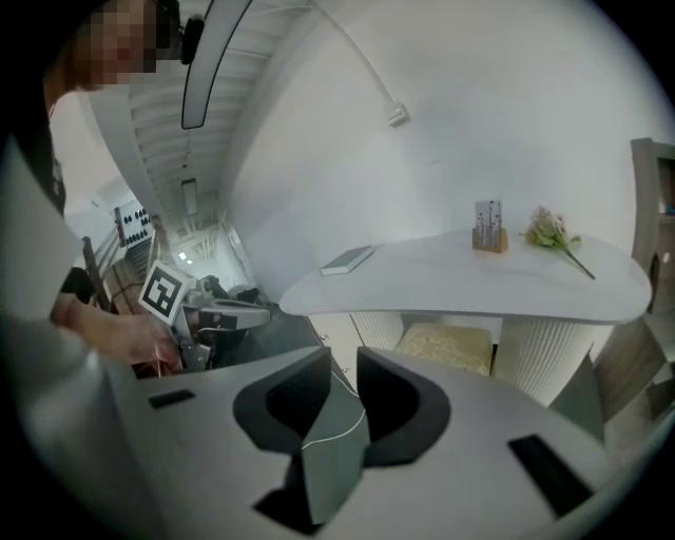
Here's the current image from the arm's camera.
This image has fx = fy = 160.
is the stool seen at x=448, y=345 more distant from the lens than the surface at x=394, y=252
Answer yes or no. no
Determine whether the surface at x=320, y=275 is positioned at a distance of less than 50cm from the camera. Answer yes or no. no
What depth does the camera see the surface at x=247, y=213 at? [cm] Estimated at 197.3cm.
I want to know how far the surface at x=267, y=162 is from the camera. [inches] It's 48.7in away.
